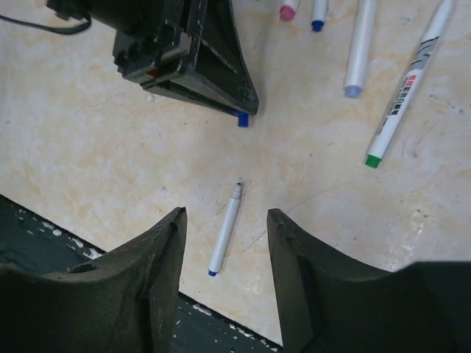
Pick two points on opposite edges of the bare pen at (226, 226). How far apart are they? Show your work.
Real size ≈ 8.4 cm
Edge pixels: (212, 276), (240, 182)
Apparent size = √((240 - 212)² + (276 - 182)²) = 98 px
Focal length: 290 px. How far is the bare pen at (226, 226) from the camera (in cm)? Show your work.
Distance = focal length × real size / apparent size = 290 × 8.4 / 98 = 24.9 cm
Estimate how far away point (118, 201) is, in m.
0.293
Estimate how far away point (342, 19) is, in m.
0.223
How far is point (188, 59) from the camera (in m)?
0.160
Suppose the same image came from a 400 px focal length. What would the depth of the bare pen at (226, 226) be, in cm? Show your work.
Distance = focal length × real size / apparent size = 400 × 8.4 / 98 = 34.3 cm
